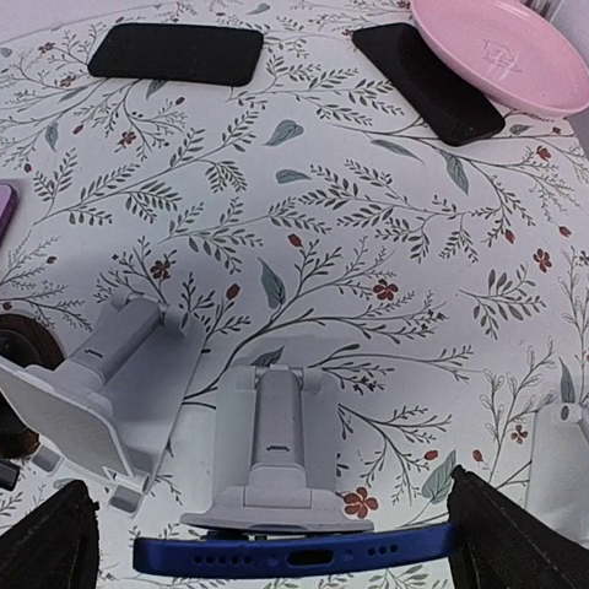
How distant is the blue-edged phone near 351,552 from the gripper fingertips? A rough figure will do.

The gap is 3 cm.

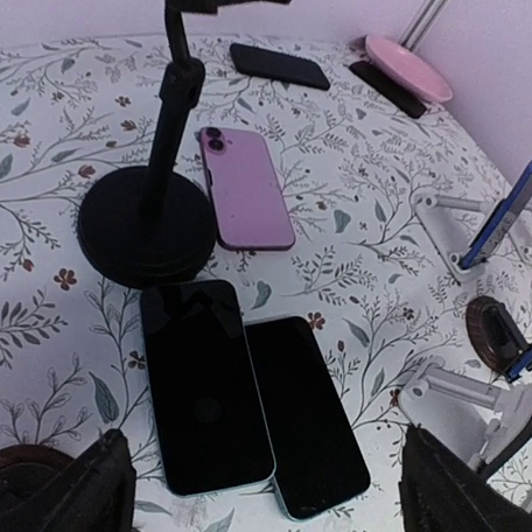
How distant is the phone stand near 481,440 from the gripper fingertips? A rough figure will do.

The gap is 33 cm.

